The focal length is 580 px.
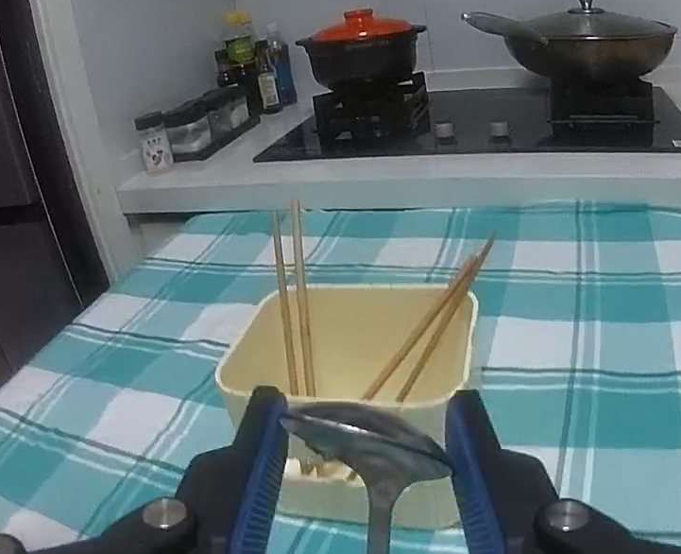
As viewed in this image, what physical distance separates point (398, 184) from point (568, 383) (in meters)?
0.42

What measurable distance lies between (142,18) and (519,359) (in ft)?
3.10

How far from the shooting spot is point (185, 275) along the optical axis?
2.534ft

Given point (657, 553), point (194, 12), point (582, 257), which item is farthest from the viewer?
point (194, 12)

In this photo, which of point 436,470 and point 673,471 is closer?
point 436,470

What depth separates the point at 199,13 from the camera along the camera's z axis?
3.888ft

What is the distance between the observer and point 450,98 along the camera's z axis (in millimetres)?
1147

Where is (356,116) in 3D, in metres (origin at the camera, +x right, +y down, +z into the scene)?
(0.028, -0.290, 1.028)

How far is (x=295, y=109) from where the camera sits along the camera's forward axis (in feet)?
4.25

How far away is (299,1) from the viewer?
127.6cm

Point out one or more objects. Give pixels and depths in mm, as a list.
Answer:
- large spoon [373,446]: 120 mm
- yellow bin [241,352]: 396 mm

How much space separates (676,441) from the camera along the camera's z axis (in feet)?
1.24

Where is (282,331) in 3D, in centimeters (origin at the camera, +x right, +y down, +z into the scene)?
(-4.4, 4.1, 43.7)

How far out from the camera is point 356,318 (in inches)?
17.24

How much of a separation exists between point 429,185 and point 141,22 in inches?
26.39

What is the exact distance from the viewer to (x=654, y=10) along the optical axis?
1014 mm

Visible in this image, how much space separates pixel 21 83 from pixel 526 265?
85.8 centimetres

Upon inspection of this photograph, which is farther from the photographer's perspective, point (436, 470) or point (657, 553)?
point (436, 470)
